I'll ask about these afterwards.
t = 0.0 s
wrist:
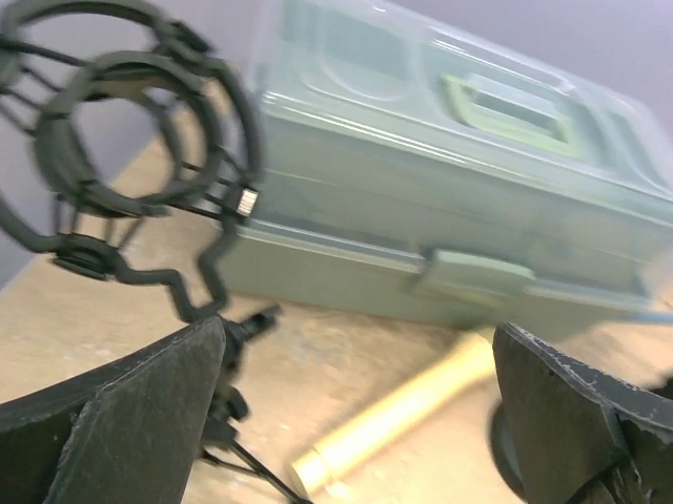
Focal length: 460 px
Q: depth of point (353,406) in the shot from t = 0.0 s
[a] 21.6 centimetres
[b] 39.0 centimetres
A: b
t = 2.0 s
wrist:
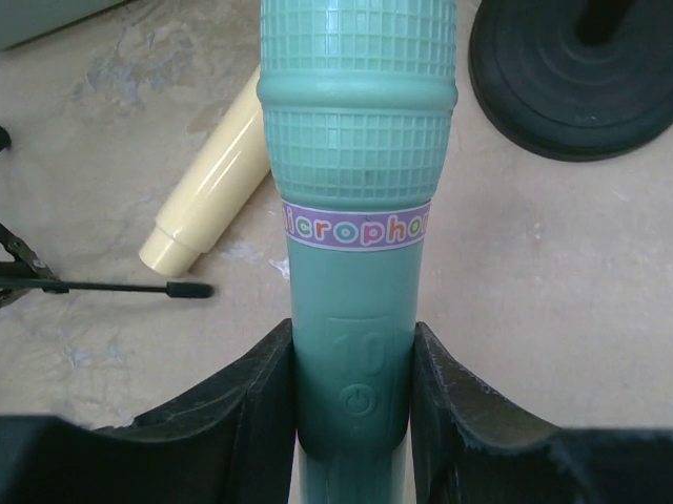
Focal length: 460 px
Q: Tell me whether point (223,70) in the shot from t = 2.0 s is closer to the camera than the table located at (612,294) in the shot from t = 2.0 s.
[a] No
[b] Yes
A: a
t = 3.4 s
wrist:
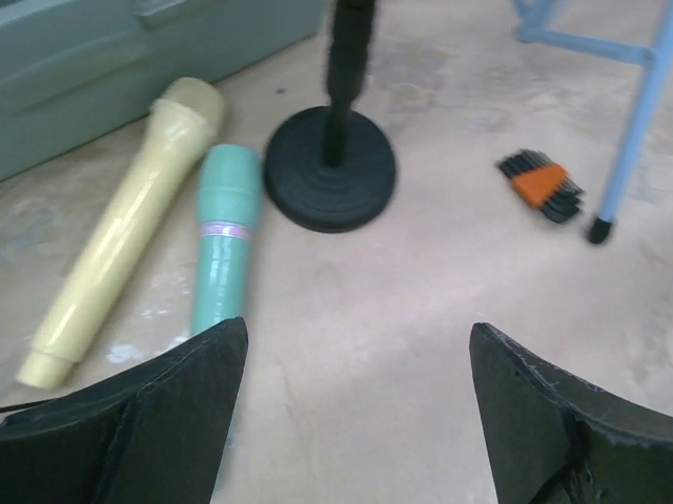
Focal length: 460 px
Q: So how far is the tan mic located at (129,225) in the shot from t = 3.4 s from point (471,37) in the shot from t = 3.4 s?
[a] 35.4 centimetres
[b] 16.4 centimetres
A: a
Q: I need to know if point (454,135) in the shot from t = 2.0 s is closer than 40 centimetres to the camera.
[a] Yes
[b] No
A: a
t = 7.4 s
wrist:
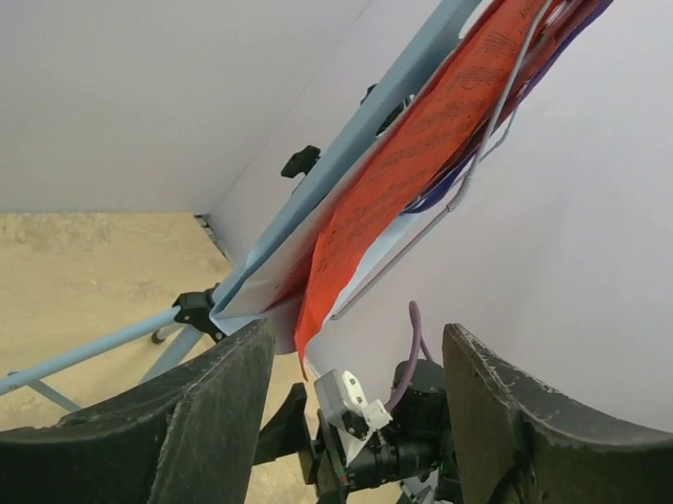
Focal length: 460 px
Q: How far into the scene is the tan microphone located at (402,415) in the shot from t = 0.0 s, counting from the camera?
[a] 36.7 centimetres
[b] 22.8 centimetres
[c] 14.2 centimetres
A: a
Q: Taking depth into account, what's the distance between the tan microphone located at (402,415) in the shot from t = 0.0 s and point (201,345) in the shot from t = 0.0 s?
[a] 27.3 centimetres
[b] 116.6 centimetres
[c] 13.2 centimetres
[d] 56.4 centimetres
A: a
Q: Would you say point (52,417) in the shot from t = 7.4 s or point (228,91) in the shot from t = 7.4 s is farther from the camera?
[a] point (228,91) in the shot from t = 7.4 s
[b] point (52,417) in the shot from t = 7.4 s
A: a
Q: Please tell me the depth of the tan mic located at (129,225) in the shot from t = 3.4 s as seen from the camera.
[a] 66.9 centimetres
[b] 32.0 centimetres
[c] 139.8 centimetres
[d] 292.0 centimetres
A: b
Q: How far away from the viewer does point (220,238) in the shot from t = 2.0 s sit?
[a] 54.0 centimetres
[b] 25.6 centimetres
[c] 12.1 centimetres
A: b
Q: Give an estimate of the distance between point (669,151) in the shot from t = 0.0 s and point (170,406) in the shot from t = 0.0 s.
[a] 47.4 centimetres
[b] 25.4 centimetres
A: a
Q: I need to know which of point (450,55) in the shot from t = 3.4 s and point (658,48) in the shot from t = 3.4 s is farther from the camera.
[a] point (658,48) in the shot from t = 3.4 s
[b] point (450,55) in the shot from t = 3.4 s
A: b
